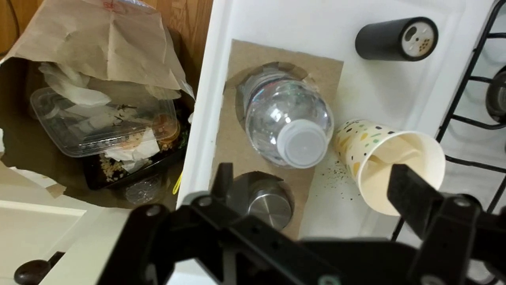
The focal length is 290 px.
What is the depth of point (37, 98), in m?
0.49
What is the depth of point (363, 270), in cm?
8.3
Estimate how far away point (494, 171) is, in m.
0.48
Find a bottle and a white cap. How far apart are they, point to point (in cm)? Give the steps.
Bottle: pixel (289, 125), depth ≈ 17.3 cm
White cap: pixel (303, 143), depth ≈ 16.6 cm
Offset in the image plane ≈ 1.3 cm
Depth offset = 17.3 - 16.6 = 0.7 cm
Total distance = √(offset in the image plane² + depth offset²) = √(1.3² + 0.7²) = 1.5 cm
